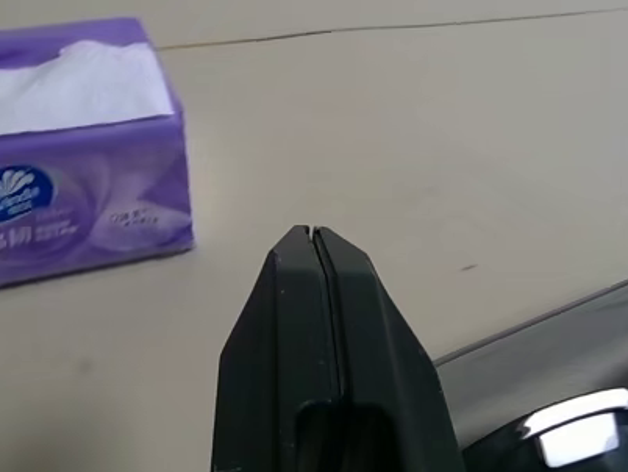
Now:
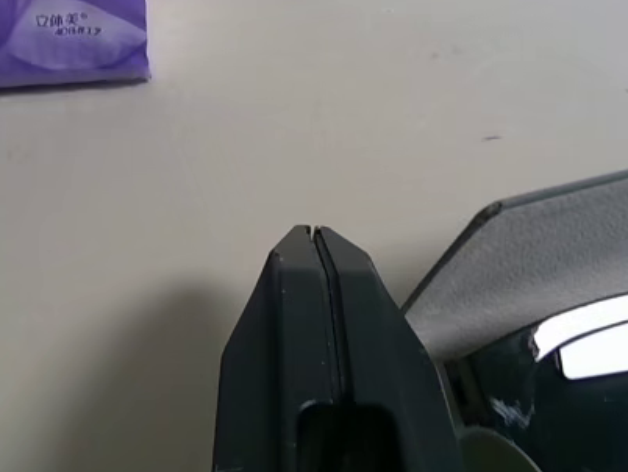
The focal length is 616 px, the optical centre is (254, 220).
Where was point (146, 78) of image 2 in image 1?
[191, 248]
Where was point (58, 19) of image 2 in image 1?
[126, 215]
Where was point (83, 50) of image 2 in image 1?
[145, 235]
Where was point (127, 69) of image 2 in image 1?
[177, 244]
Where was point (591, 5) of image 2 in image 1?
[547, 135]
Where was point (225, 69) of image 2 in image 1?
[254, 231]
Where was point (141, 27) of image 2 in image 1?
[187, 213]
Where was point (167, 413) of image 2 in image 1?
out of view
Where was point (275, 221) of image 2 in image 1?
hidden
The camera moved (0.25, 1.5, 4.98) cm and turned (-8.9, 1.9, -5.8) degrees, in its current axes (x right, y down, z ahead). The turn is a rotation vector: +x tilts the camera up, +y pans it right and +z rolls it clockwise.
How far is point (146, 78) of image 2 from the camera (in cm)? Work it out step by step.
Same point in image 1: (191, 248)
Lens distortion: small
With the camera's turn undone = (191, 248) rotated by (8.9, -1.9, 5.8) degrees = (172, 144)
Parallax in y = 144 − 78 = 66 px
Pixels from centre = 144 − 220 = -76 px
Depth = (focal length × move down − pixels from centre × move ahead) ÷ parallax = (616 × 1.5 − (-76) × 4.98) ÷ 66 = (924 − (-378.48)) ÷ 66 = 1302.48 ÷ 66 = 19.7 cm
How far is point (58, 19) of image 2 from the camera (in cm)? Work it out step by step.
Same point in image 1: (126, 215)
Lens distortion: small
With the camera's turn undone = (126, 215) rotated by (8.9, -1.9, 5.8) degrees = (109, 104)
Parallax in y = 104 − 19 = 85 px
Pixels from centre = 104 − 220 = -116 px
Depth = (focal length × move down − pixels from centre × move ahead) ÷ parallax = (616 × 1.5 − (-116) × 4.98) ÷ 85 = (924 − (-577.68)) ÷ 85 = 1501.68 ÷ 85 = 17.7 cm
